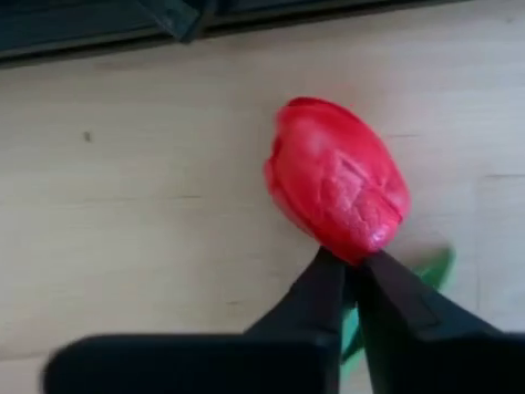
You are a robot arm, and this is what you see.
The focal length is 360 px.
Operator: Would a rightward motion of the gripper carry it away from the green leaf at <436, 271>?
A: Yes
B: No
Robot: B
Operator: For the red tulip at <337, 194>, the stationary target, which direction must the green leaf at <436, 271> be moved horizontally in the image?
A: left
B: right
Robot: A
Operator: Which vertical image direction should the gripper follow to line up with the green leaf at <436, 271>?
A: down
B: up
Robot: A
Operator: To avoid the red tulip at <337, 194>, does the gripper need to move down or up in the image?
A: up
B: down
Robot: B
